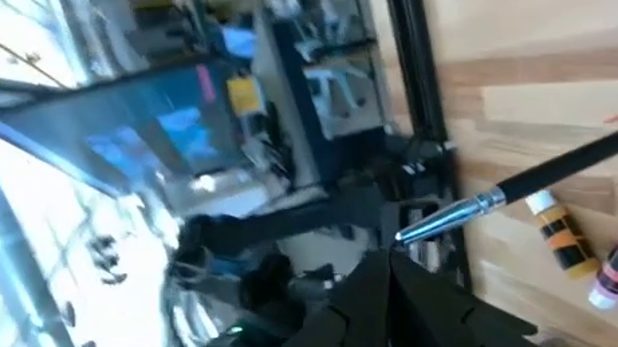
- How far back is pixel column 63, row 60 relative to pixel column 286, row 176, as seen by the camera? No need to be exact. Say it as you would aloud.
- Two hundred seventy-six centimetres
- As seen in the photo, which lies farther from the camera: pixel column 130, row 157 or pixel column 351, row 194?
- Pixel column 130, row 157
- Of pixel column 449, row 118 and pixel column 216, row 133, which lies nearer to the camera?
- Pixel column 449, row 118
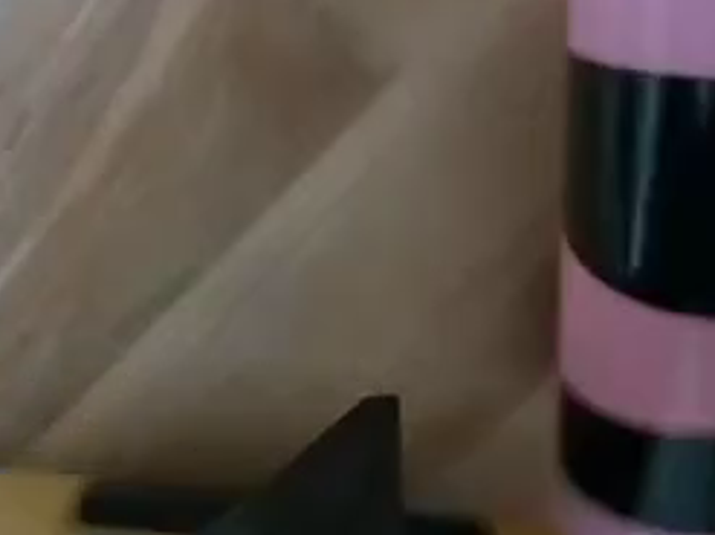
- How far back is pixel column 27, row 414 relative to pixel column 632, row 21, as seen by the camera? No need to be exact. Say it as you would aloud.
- Four centimetres
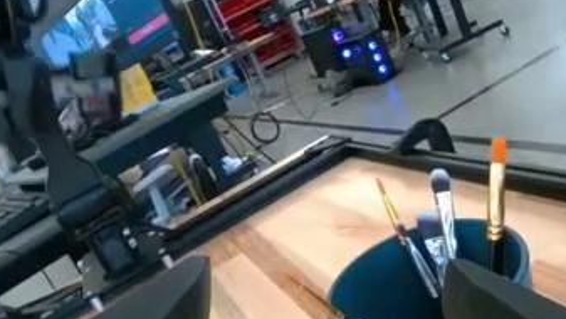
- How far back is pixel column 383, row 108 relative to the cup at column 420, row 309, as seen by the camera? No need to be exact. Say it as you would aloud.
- Four hundred sixteen centimetres
